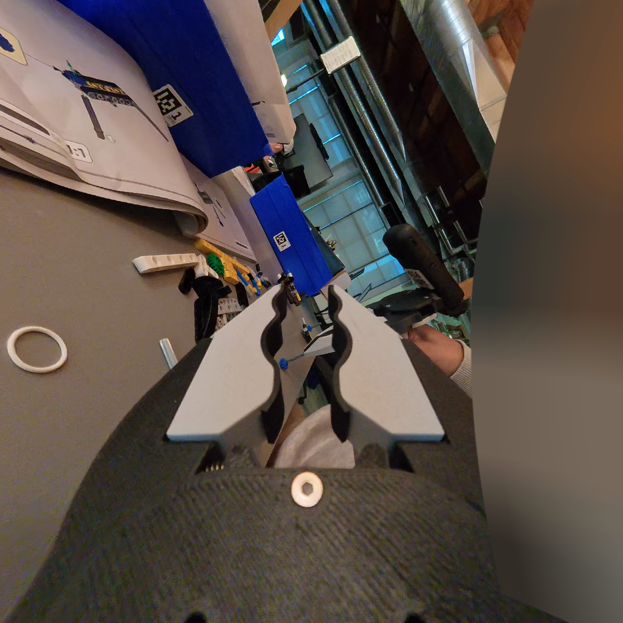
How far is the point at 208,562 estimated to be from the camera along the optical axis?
4.1 cm

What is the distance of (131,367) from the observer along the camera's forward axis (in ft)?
0.390

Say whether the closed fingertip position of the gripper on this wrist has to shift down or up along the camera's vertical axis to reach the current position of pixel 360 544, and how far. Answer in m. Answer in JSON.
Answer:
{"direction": "down", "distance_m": 0.053}

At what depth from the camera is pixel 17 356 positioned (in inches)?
3.19

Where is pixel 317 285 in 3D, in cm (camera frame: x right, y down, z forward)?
(1.4, -6.4, 63.2)

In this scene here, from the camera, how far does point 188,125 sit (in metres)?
0.284

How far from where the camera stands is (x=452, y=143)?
3.705 metres

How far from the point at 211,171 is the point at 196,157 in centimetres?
3.6

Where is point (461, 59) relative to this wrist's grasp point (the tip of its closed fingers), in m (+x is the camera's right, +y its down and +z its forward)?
(1.316, -2.192, 2.139)

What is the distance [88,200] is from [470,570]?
203 millimetres

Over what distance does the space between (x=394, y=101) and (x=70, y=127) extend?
596.5 cm

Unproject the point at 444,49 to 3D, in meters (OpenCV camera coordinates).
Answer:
(1.199, -2.373, 2.364)

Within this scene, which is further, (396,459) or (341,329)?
(341,329)

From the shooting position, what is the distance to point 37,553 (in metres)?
0.068

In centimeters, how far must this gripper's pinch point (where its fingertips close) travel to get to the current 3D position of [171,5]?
22.3

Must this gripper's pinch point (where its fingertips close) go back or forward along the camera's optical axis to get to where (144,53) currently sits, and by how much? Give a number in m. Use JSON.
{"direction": "forward", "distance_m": 0.052}

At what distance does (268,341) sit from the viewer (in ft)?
0.315

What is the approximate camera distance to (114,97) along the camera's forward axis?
168 millimetres

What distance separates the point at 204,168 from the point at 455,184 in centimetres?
471.0

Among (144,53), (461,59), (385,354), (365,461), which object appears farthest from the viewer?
(461,59)

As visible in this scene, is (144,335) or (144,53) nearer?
(144,335)

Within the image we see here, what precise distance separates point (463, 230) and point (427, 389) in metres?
5.031

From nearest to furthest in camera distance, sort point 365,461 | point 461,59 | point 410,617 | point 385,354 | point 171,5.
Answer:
1. point 410,617
2. point 365,461
3. point 385,354
4. point 171,5
5. point 461,59

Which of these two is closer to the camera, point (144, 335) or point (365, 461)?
point (365, 461)

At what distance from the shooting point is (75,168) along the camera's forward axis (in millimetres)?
131

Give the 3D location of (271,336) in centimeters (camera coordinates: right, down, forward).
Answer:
(-1.5, 0.9, 9.9)

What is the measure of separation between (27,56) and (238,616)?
238 millimetres
